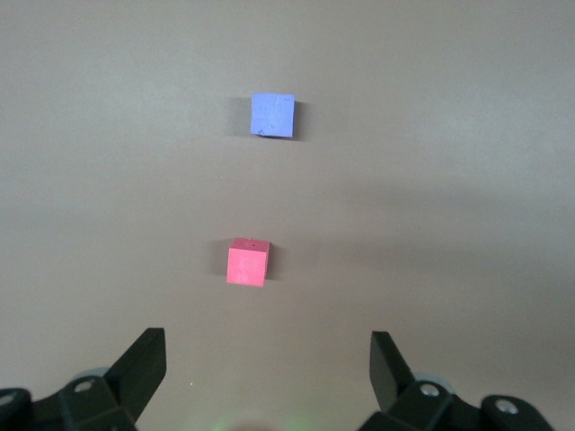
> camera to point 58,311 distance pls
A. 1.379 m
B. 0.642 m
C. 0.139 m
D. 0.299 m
B
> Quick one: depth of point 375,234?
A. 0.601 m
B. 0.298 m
A
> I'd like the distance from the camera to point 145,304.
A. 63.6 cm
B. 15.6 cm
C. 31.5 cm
A
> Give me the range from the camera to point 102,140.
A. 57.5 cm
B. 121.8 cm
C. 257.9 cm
A
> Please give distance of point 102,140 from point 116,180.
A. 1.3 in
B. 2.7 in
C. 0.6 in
B
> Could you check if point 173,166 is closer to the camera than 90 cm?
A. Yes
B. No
A
